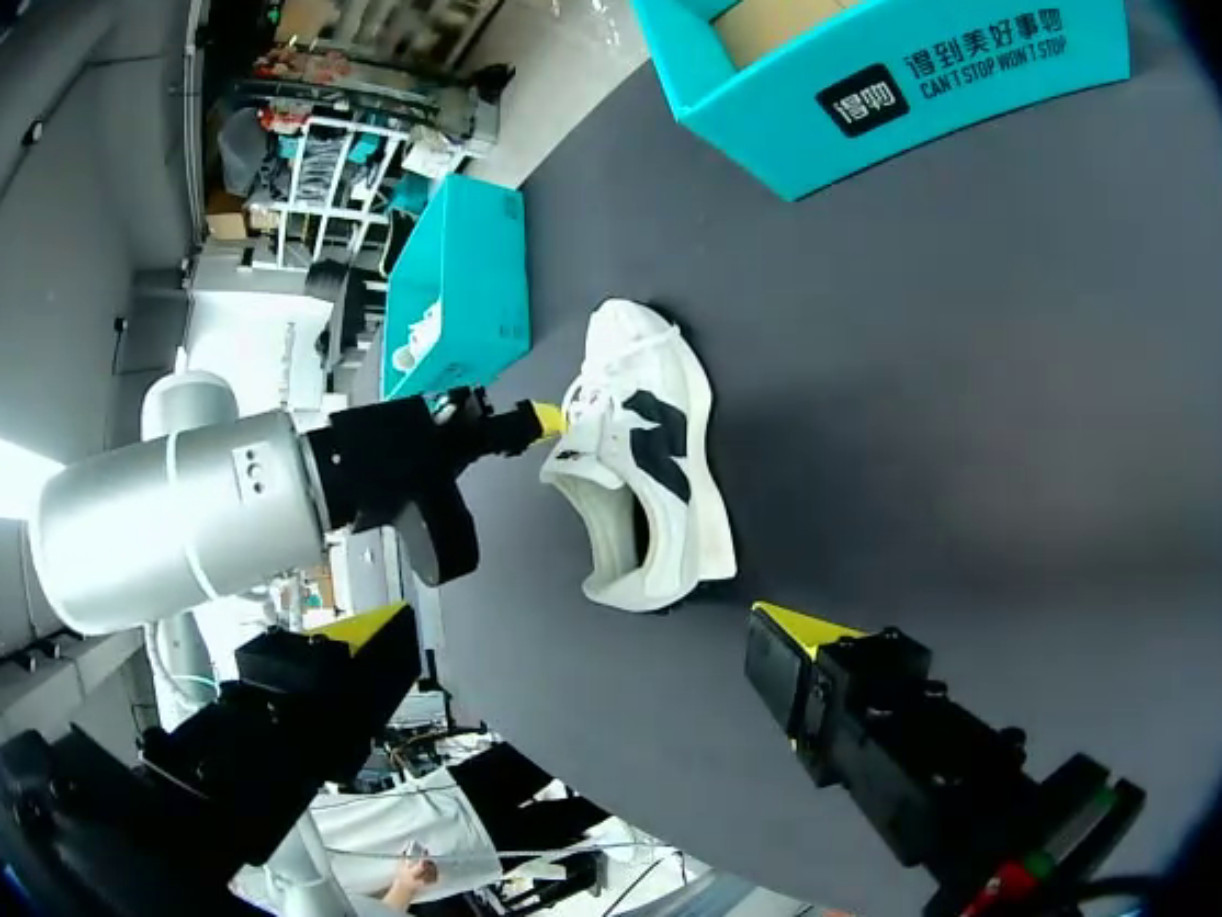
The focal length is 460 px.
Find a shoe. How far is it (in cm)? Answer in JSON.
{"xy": [626, 461], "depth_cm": 34.9}
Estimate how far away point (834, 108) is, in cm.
20.6
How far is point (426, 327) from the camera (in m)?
0.732
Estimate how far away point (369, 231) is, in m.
4.060
